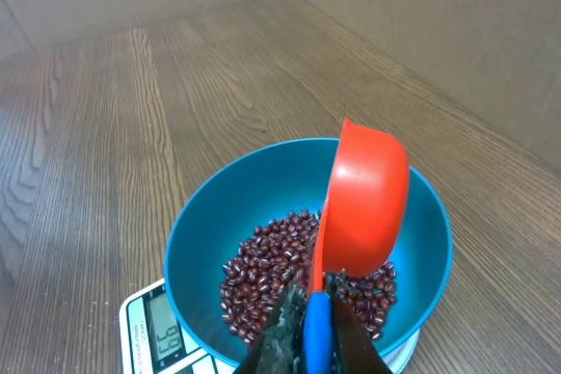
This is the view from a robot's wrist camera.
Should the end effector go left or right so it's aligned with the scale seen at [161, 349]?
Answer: Hmm, left.
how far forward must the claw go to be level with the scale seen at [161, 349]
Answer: Roughly 98 mm.
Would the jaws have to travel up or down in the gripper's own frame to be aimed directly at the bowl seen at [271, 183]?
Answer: To aim directly at the bowl seen at [271, 183], the end effector must shift, in its own frame, down.
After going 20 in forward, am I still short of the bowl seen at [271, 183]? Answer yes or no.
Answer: No
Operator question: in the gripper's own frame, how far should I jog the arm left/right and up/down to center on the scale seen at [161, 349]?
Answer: It's 117 mm to the left and 137 mm down in the gripper's frame.
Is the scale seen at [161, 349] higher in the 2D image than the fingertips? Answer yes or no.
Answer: No.
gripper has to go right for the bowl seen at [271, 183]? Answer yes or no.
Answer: No
